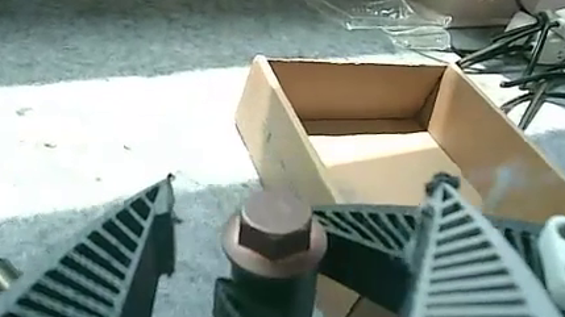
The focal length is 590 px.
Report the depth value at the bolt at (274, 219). I'd say 11.7 cm.
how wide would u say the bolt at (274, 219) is Around 1.4 cm across.
